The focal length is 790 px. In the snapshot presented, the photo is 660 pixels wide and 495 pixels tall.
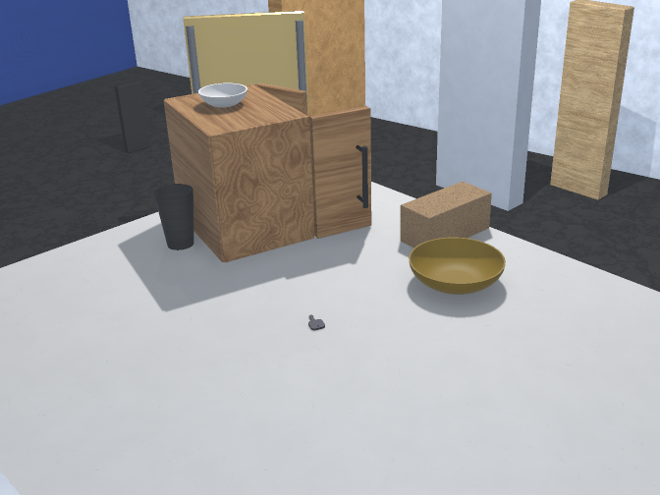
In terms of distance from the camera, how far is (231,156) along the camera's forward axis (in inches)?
55.08

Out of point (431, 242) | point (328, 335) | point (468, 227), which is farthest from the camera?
point (468, 227)

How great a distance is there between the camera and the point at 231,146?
1.391 m

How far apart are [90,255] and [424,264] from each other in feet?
2.098

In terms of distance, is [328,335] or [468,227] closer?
[328,335]

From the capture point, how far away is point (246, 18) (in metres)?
2.745

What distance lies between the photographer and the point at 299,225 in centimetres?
152.9

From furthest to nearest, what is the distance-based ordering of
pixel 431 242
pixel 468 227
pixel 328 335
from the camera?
pixel 468 227
pixel 431 242
pixel 328 335

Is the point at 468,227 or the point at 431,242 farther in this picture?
the point at 468,227

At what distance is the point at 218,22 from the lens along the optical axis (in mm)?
2740

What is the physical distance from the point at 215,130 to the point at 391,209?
0.448 metres

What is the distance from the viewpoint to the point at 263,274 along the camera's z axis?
1438 mm

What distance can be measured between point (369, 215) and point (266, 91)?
32.5cm

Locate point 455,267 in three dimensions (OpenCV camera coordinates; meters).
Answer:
(0.229, 0.037, 1.428)

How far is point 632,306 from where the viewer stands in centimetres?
130.0

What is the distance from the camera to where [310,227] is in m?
1.545

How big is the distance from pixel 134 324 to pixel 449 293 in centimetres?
52.8

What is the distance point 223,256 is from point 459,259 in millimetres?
439

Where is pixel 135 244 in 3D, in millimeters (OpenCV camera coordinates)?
(-384, -7, 1562)

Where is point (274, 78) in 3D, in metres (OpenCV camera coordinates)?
(-0.201, -0.614, 2.855)

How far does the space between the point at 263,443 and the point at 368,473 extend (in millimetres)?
150

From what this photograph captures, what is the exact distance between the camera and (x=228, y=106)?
1.500 metres
